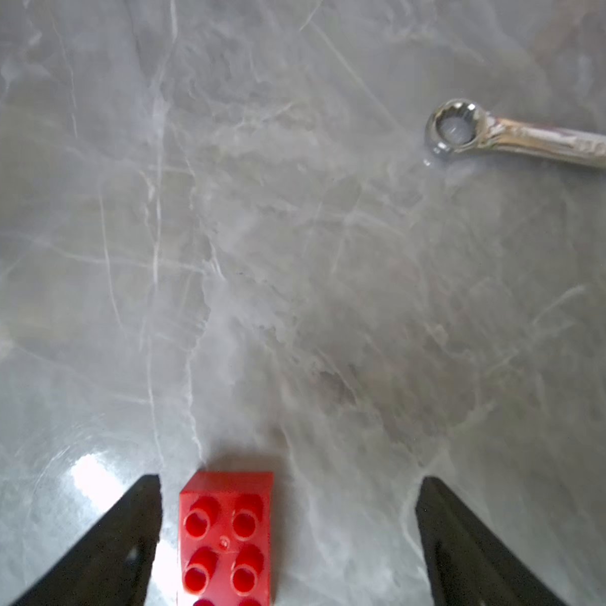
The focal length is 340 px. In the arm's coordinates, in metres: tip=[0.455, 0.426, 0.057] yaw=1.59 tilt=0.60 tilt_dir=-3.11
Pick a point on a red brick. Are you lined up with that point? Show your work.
Red brick: at (228, 536)
Where the gripper would land if it went straight down: (292, 450)
Gap right in the image ≈ -0.022 m
Gap up in the image ≈ -0.025 m
Image right, in the arm's axes = (cos(yaw), sin(yaw)) = (cos(1.59), sin(1.59)) = (-0.019, 1.000)
Image up, in the arm's axes = (-sin(yaw), cos(yaw)) = (-1.000, -0.019)
Move = gap right · image right + gap up · image up = -0.022 · (-0.019, 1.000) + (-0.025) · (-1.000, -0.019) = (0.025, -0.022) m
Target = tip + move = (0.455, 0.426) + (0.025, -0.022) = (0.480, 0.404) m
Distance to move = √(0.025² + (-0.022)²) = 0.033 m
Lined up (within 0.02 m)? 0.033 ≥ 0.02, so no
